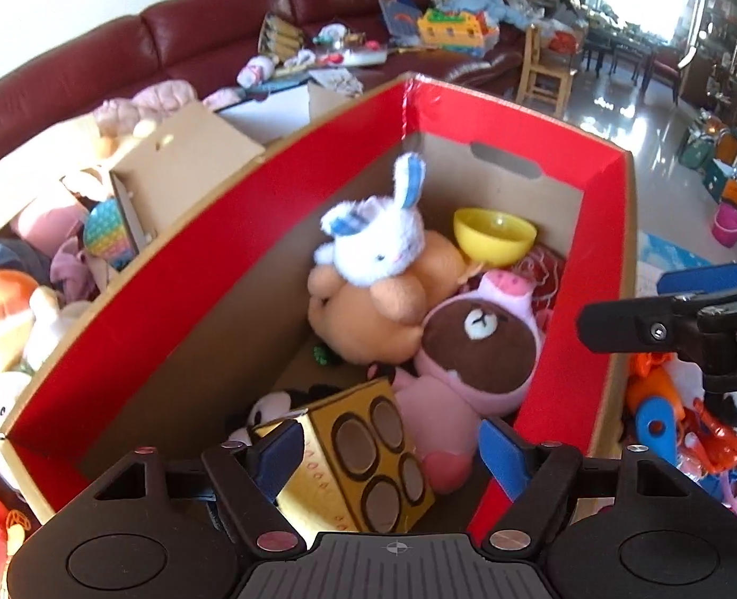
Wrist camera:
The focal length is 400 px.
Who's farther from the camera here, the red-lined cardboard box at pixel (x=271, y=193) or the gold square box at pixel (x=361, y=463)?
The red-lined cardboard box, it's more distant.
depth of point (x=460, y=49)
It's roughly 1732 millimetres from the lens.
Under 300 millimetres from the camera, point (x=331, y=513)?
yes
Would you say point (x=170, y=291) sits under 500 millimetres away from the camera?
yes
